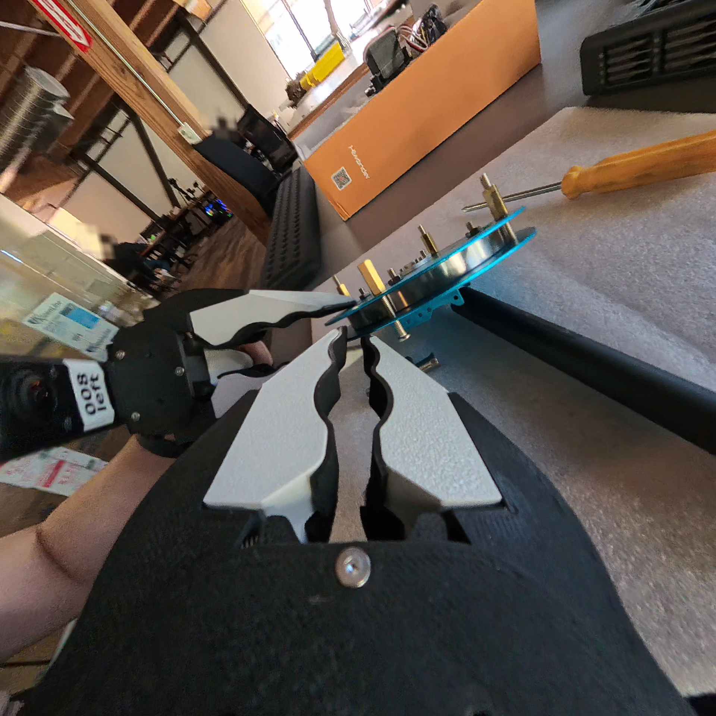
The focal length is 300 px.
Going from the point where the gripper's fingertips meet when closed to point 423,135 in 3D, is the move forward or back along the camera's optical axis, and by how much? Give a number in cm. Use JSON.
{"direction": "forward", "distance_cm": 21.1}

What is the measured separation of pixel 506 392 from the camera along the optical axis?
0.142 metres

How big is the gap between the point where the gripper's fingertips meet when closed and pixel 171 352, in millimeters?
118

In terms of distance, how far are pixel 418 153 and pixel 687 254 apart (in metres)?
0.330

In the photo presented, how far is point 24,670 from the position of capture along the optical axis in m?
1.299

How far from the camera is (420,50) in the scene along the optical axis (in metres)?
0.363

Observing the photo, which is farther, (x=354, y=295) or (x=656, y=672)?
(x=354, y=295)

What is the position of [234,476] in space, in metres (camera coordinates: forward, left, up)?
(0.069, 0.028, -0.027)

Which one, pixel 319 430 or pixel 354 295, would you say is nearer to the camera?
pixel 319 430

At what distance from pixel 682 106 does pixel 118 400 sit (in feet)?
1.291

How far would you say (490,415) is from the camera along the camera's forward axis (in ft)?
0.460

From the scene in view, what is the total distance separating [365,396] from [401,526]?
0.079 m

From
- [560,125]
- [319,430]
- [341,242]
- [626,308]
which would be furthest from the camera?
[341,242]

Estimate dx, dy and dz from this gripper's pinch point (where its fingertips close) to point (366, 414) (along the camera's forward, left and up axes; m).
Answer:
(0.031, -0.007, -0.048)

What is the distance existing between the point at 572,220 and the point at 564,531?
18.8 centimetres

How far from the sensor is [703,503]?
0.089 m

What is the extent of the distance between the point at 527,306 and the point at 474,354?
0.126ft

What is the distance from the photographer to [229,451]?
0.075 metres

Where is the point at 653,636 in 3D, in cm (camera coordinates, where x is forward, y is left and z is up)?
(8.1, -8.0, -7.5)

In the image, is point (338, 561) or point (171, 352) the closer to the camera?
point (338, 561)

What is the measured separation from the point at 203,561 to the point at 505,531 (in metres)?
0.057

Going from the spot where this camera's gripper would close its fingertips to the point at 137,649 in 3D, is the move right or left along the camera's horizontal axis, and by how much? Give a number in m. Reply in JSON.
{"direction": "left", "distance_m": 0.029}

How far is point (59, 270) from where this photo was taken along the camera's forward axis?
7.887ft

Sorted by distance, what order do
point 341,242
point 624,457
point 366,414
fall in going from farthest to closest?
point 341,242 → point 366,414 → point 624,457

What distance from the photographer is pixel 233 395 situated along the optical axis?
0.184 meters

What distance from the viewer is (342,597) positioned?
1.84 inches

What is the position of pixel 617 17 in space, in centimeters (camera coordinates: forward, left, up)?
(21.3, -18.4, 24.1)
